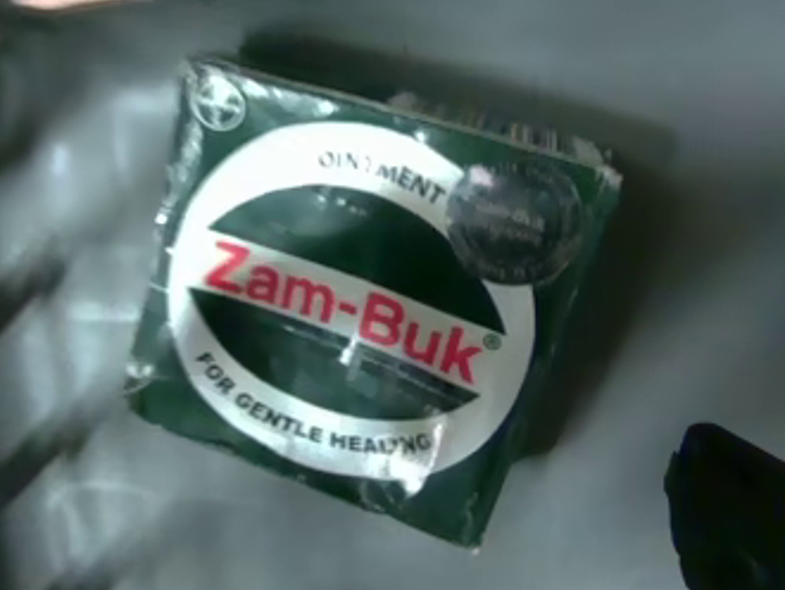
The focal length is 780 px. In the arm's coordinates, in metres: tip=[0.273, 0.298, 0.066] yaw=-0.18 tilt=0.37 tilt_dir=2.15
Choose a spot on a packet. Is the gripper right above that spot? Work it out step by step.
Packet: at (384, 227)
Where the gripper would land: (343, 386)
Offset right in the image ≈ 0.005 m
Offset up in the image ≈ 0.025 m
Image right, in the arm's axes = (cos(yaw), sin(yaw)) = (cos(-0.18), sin(-0.18)) = (0.984, -0.179)
Image up, in the arm's axes = (-sin(yaw), cos(yaw)) = (0.179, 0.984)
Move = offset right * image right + offset up * image up = 0.005 * (0.984, -0.179) + 0.025 * (0.179, 0.984) = (0.009, 0.024) m
Goal = tip + move = (0.273, 0.298) + (0.009, 0.024) = (0.282, 0.322) m
Length of the move = sqrt(0.009^2 + 0.024^2) = 0.026 m
Lined up (within 0.02 m)? 0.026 >= 0.02, so no
